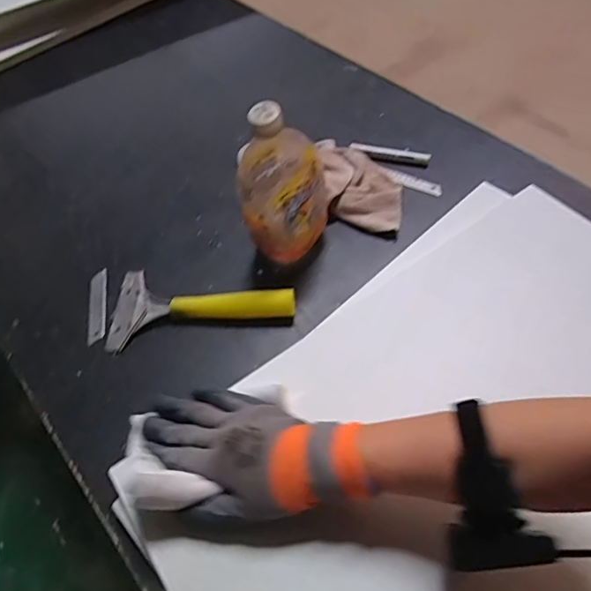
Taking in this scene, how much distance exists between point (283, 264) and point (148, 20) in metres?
0.638

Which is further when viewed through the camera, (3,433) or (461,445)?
(3,433)

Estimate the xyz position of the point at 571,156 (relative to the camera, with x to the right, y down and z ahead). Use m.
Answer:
(1.040, -0.524, 1.933)

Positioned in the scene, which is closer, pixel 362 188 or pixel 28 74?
pixel 362 188

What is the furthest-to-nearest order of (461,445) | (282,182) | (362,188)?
(362,188) → (282,182) → (461,445)

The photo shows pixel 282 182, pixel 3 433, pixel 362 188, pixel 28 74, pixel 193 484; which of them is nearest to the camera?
pixel 193 484

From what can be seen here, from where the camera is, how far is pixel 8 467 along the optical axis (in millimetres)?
1325

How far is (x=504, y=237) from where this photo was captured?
1.913ft

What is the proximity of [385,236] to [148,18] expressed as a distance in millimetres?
673

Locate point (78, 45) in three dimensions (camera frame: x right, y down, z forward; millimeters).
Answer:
(-417, -478, 946)

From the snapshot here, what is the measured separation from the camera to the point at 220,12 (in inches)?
37.55

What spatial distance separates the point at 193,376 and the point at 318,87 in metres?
0.503

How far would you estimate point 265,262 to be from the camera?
1.998 feet

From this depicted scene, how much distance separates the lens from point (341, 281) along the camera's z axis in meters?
0.597

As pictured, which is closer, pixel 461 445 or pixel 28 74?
pixel 461 445

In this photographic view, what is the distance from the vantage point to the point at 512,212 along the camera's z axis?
1.921ft

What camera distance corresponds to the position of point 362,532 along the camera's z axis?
395 mm

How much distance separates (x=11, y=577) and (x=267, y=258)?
1089 mm

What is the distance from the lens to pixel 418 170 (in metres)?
0.687

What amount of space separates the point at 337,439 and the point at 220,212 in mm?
390

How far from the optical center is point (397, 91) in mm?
776

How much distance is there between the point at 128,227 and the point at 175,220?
0.064 metres

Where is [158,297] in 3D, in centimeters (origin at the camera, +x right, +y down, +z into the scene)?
(-16.1, 0.3, 57.7)
